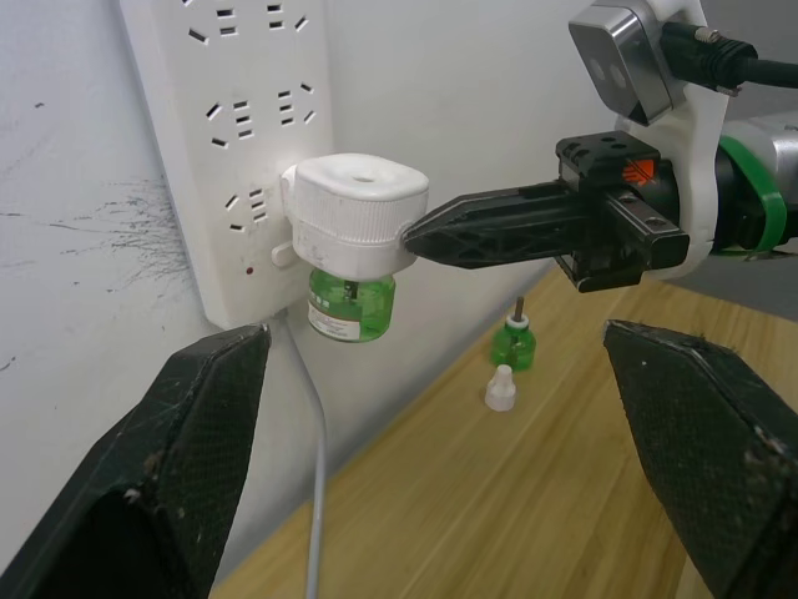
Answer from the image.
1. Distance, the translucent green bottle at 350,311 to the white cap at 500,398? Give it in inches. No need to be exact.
Approx. 8 in.
